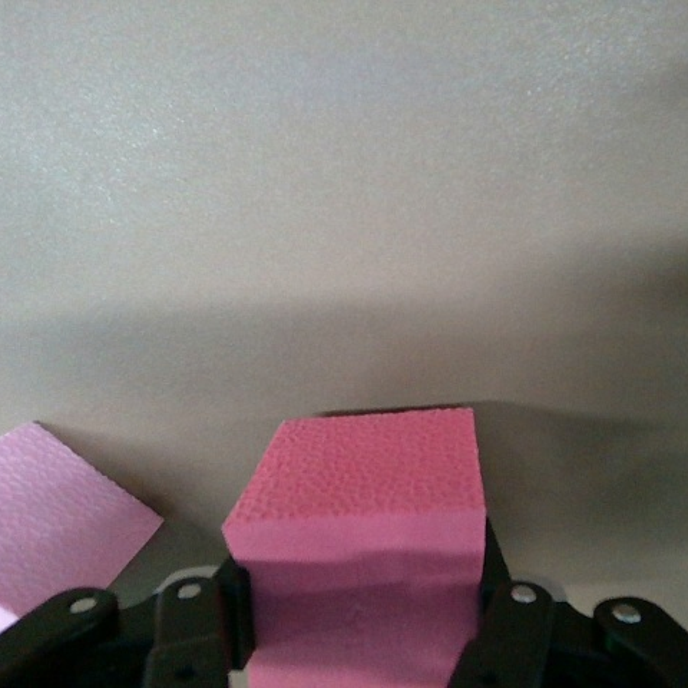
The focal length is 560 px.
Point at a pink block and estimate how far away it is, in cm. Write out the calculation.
Pixel: (354, 526)
Edges: (237, 559), (483, 545)
Span in the image = sqrt((483 - 237)**2 + (559 - 545)**2) = 246 px
Physical span ~ 5.6 cm
Depth = focal length * physical span / span in the image = 560 * 5.6 / 246 = 12.7 cm
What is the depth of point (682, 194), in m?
0.160
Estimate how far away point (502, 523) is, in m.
0.191
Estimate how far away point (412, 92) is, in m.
0.157
